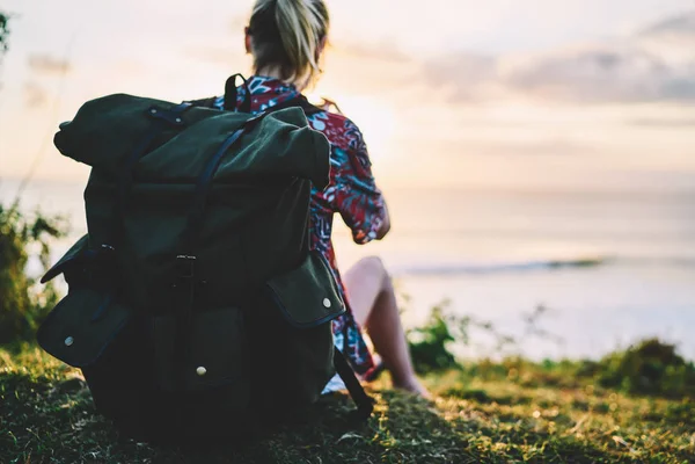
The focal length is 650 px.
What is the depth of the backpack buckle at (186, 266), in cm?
187.8
